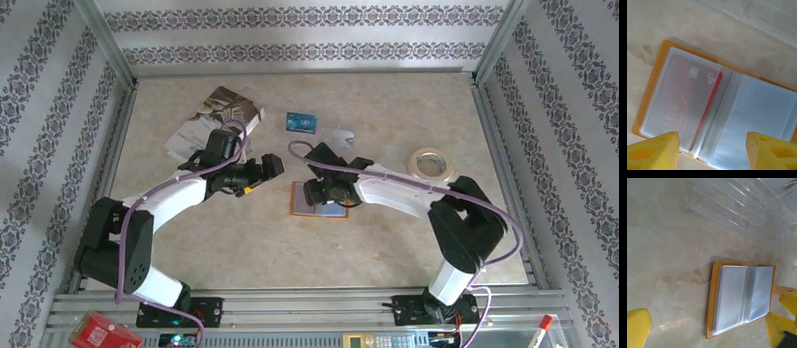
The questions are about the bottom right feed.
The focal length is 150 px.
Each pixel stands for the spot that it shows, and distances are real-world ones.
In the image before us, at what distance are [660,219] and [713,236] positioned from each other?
0.068 metres

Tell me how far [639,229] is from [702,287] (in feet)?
0.310

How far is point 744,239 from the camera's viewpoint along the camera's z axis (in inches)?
8.81

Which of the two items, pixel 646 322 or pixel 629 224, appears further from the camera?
pixel 629 224

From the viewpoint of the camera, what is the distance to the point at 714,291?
0.617 feet

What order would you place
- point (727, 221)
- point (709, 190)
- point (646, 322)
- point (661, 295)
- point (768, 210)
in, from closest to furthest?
1. point (646, 322)
2. point (661, 295)
3. point (709, 190)
4. point (727, 221)
5. point (768, 210)

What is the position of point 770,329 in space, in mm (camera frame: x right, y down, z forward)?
(71, 80, 171)

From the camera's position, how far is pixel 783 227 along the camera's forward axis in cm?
30.2

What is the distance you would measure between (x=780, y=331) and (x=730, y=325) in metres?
0.077

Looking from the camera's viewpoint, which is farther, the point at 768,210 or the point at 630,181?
the point at 768,210

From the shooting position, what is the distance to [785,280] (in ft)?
1.105

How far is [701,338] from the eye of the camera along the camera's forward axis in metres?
0.191

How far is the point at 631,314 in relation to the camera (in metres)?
0.083

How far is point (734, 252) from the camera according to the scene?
213 mm

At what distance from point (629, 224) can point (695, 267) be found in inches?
3.10

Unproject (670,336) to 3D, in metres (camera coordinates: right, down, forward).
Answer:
(-0.046, 0.082, 0.163)

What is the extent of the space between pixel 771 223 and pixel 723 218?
0.124 metres

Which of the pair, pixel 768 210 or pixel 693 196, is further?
pixel 768 210

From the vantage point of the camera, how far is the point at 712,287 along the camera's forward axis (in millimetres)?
186

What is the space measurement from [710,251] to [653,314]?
94 millimetres

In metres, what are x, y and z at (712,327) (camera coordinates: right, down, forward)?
(0.001, 0.086, 0.193)

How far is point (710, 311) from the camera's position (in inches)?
7.38

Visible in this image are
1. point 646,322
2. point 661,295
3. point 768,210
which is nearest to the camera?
point 646,322
